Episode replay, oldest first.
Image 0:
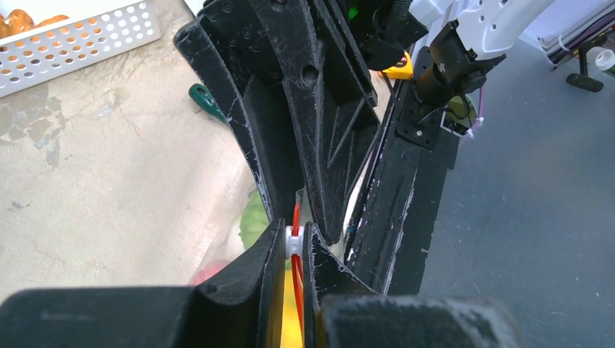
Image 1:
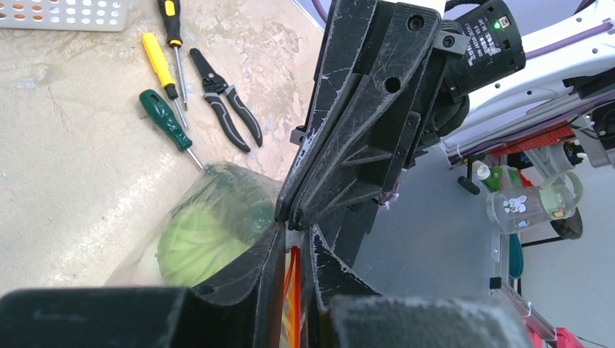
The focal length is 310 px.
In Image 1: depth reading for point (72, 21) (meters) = 0.365
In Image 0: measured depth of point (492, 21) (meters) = 0.357
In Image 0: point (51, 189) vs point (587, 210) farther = point (587, 210)
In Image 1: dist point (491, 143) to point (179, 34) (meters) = 0.715
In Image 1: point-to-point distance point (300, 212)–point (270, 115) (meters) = 0.420
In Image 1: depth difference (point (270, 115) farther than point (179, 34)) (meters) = 0.072
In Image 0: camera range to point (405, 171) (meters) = 0.482
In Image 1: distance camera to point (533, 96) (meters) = 0.381
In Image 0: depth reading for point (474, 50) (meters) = 0.387
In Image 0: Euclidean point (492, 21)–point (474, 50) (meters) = 0.037
